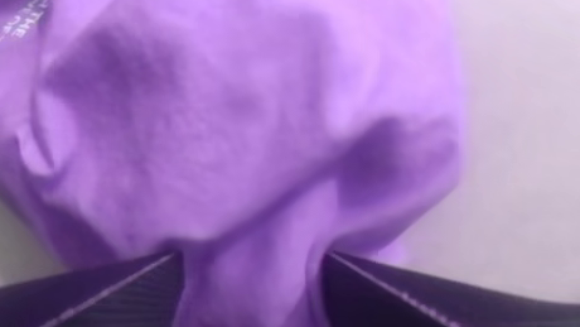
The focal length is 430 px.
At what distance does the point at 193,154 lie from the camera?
9.5 centimetres

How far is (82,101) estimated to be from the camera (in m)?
0.099

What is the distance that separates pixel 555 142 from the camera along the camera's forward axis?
11.4 centimetres

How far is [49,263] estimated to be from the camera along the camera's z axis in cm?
19.8

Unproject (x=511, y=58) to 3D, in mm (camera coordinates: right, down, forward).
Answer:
(67, -31, 116)

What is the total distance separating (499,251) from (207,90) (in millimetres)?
100

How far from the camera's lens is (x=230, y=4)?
0.093m

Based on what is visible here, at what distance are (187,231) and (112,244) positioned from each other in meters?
0.021

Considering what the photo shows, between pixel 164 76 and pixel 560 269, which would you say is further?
pixel 560 269

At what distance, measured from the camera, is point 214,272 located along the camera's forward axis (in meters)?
0.102

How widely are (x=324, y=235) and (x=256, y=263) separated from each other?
1.7cm

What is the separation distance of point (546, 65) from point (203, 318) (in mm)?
122

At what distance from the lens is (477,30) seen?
11.9 centimetres

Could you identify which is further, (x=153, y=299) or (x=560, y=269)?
(x=560, y=269)

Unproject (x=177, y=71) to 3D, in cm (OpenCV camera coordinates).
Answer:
(-2.5, -2.1, 9.3)

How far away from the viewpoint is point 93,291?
0.197ft

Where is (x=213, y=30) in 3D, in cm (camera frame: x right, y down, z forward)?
(-1.7, -3.0, 9.3)

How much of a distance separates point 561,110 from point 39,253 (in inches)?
9.54

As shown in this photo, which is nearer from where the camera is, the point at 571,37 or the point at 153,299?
the point at 153,299

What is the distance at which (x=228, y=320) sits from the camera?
0.103 meters

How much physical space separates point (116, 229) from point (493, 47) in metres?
0.117
